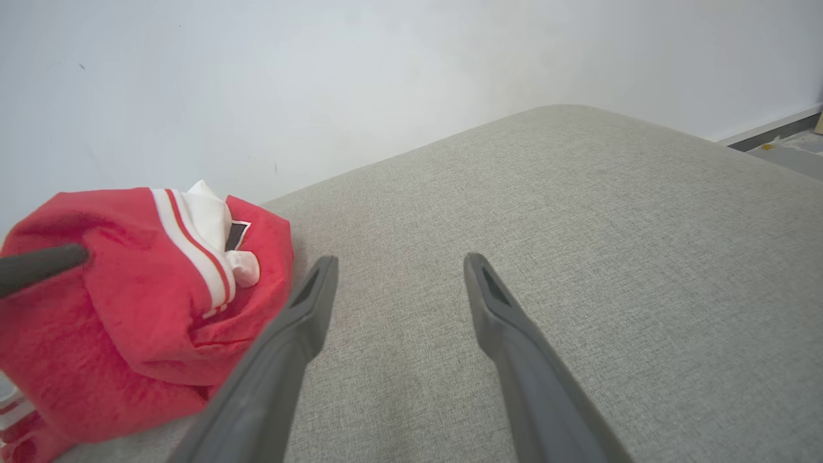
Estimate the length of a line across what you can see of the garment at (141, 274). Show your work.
Physical span ~ 14.0 cm
Edge pixels: (135, 188), (153, 426)
Apparent span = sqrt((153 - 135)**2 + (426 - 188)**2) = 239 px
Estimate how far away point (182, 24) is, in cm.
45.1
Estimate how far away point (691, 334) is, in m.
0.148
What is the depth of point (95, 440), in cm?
15.1
